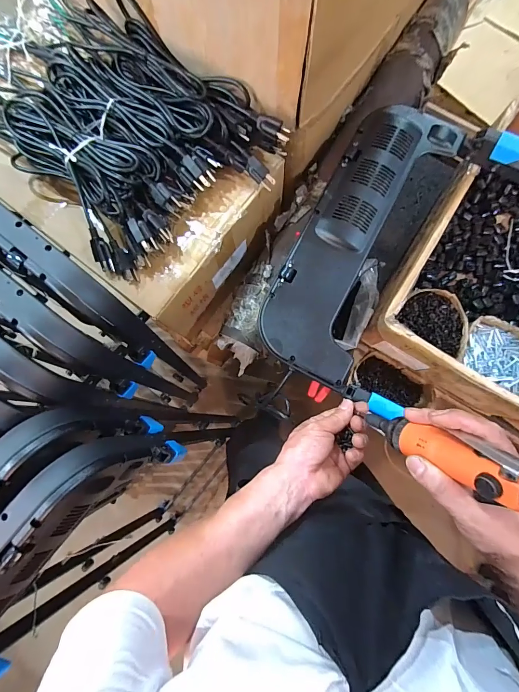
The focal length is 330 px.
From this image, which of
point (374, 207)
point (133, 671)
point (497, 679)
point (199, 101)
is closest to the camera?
point (133, 671)

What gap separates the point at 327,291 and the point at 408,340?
0.594ft

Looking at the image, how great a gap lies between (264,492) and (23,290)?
1.246 feet

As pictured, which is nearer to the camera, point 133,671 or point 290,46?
point 133,671

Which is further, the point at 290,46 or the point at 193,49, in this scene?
the point at 193,49

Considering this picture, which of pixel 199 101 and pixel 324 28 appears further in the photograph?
pixel 199 101

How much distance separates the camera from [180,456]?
0.591 metres

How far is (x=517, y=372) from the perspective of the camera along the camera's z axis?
66.9 cm

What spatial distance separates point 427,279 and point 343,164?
32.8cm

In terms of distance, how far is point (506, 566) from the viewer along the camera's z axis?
307 mm

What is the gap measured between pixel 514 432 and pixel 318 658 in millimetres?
736

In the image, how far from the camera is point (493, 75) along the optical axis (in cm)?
144.5

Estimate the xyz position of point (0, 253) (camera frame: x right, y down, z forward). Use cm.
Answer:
(-32.1, -11.5, 40.5)

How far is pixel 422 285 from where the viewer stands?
73.3 cm

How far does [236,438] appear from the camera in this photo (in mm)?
1052

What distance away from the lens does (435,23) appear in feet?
2.088

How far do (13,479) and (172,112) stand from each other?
1.795ft

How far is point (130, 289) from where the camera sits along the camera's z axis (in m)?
0.532

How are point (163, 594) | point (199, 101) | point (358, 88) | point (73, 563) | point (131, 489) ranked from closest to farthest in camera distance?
point (163, 594) < point (199, 101) < point (358, 88) < point (73, 563) < point (131, 489)

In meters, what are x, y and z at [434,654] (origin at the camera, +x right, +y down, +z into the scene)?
(0.129, 0.227, 0.250)

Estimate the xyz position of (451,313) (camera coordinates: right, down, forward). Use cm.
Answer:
(39.4, -6.7, 69.3)

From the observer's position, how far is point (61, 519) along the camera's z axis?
396mm

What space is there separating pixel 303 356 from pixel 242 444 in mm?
630
